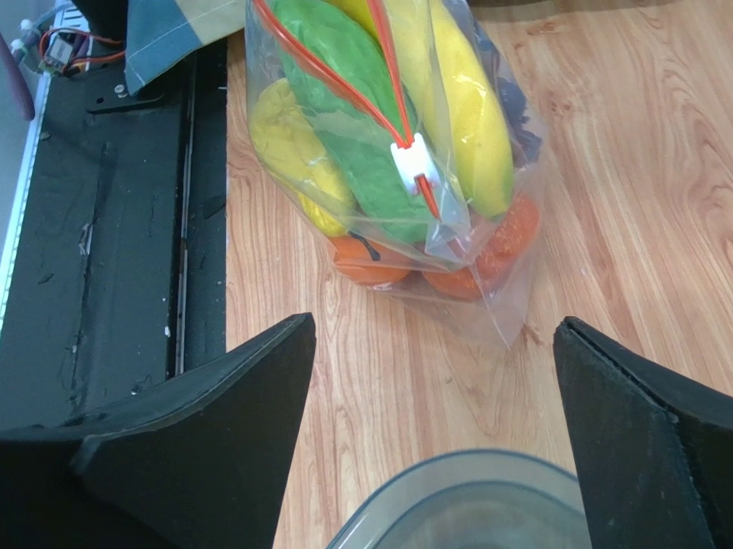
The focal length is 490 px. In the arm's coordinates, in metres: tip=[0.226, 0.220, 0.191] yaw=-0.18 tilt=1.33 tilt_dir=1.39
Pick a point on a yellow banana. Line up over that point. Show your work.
Yellow banana: at (290, 150)
Where the gripper would land: (432, 421)
Gap right in the picture ≈ -0.069 m
Gap up in the picture ≈ 0.109 m
Picture right, in the arm's axes = (cos(yaw), sin(yaw)) = (cos(-0.18), sin(-0.18)) = (0.984, -0.179)
Picture up, in the arm's axes = (-sin(yaw), cos(yaw)) = (0.179, 0.984)
Move = gap right × picture right + gap up × picture up = -0.069 × (0.984, -0.179) + 0.109 × (0.179, 0.984) = (-0.048, 0.120) m
Target = tip + move = (0.226, 0.220) + (-0.048, 0.120) = (0.178, 0.340) m
Length of the move = √((-0.048)² + 0.120²) = 0.129 m
Already lined up (within 0.02 m)? 0.129 ≥ 0.02, so no
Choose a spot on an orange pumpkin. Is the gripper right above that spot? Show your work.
Orange pumpkin: at (374, 266)
Where the gripper would land: (432, 421)
Gap right in the picture ≈ -0.032 m
Gap up in the picture ≈ 0.077 m
Picture right, in the arm's axes = (cos(yaw), sin(yaw)) = (cos(-0.18), sin(-0.18)) = (0.984, -0.179)
Picture up, in the arm's axes = (-sin(yaw), cos(yaw)) = (0.179, 0.984)
Move = gap right × picture right + gap up × picture up = -0.032 × (0.984, -0.179) + 0.077 × (0.179, 0.984) = (-0.018, 0.081) m
Target = tip + move = (0.226, 0.220) + (-0.018, 0.081) = (0.208, 0.301) m
Length of the move = √((-0.018)² + 0.081²) = 0.083 m
Lined up (within 0.02 m)? 0.083 ≥ 0.02, so no
